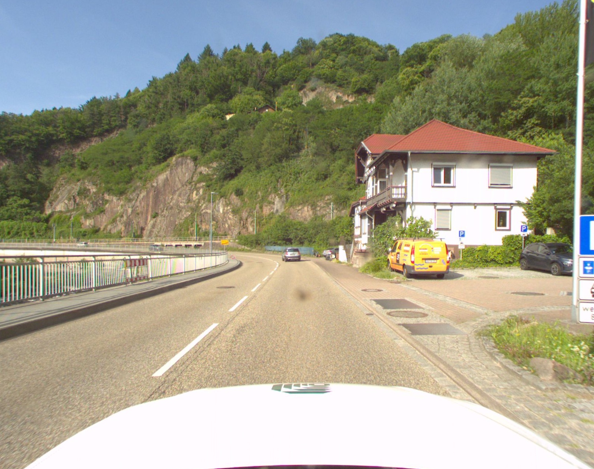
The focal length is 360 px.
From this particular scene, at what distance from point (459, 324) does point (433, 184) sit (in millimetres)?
18253

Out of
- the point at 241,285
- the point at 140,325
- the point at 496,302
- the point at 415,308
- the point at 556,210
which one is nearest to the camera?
the point at 140,325

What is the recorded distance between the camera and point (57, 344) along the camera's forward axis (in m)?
5.98

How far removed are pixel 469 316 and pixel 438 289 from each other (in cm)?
529

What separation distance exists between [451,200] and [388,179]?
5.72m

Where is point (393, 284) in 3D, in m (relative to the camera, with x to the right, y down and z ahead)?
(4.16, 2.12, 15.20)

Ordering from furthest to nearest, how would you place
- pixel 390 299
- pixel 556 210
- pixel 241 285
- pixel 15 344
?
pixel 556 210
pixel 241 285
pixel 390 299
pixel 15 344

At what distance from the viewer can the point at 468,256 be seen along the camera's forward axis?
21.9m

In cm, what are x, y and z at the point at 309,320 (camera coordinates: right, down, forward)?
(29, 188, 781)

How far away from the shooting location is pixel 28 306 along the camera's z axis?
8.71m

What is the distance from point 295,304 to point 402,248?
9542mm

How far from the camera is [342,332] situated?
6.59m

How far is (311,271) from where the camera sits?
80.7 ft

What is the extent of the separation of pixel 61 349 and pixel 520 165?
87.9 ft

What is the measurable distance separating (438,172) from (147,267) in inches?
884

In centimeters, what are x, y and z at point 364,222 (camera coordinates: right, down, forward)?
(583, -102, 3057)

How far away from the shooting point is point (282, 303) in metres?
10.6

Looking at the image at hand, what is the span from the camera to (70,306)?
29.1 ft

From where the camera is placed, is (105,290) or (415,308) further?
(105,290)

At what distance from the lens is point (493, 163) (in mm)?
23677

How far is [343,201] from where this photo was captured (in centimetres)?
7569

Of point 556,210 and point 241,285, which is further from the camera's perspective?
point 556,210
